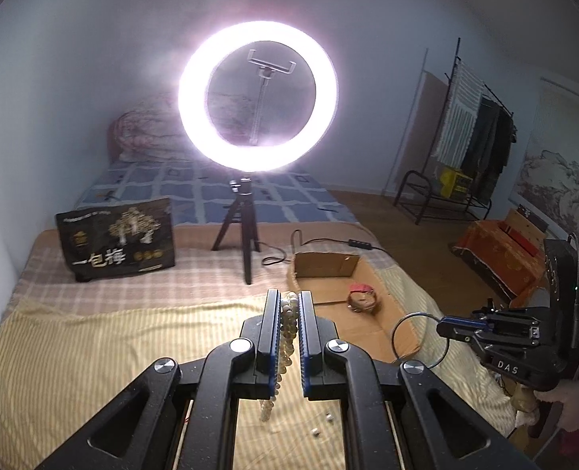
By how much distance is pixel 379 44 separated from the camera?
1407 mm

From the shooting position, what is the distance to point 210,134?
0.347 metres

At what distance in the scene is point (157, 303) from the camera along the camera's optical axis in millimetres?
375

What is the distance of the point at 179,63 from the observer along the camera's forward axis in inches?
42.18

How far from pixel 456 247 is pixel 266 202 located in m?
1.502

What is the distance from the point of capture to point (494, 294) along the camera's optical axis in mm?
1188

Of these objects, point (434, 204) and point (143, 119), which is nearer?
point (143, 119)

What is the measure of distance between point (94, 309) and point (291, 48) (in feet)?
1.782

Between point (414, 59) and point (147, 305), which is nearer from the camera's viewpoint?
point (147, 305)

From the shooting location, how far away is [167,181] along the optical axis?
831mm

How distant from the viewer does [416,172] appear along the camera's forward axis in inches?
70.69

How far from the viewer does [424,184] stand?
2.042 meters

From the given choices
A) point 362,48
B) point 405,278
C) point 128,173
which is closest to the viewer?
point 405,278

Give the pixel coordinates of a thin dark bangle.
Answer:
[420,339]

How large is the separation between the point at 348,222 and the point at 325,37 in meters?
1.422

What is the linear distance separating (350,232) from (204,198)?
487 millimetres

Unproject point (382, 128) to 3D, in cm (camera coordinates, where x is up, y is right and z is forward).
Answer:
(91.3, 79.1, 186.0)

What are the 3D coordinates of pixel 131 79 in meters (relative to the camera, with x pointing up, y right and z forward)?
(0.903, -0.911, 0.991)
